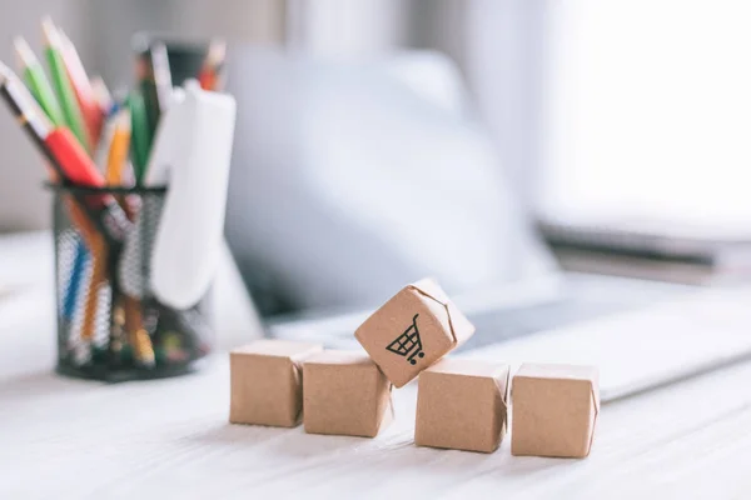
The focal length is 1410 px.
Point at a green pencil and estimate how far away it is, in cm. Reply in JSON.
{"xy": [63, 83], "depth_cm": 68.9}
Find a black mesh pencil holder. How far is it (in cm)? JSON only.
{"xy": [117, 290], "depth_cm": 67.2}
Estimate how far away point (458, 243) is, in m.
0.94
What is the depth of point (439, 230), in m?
0.93
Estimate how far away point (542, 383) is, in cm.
56.7
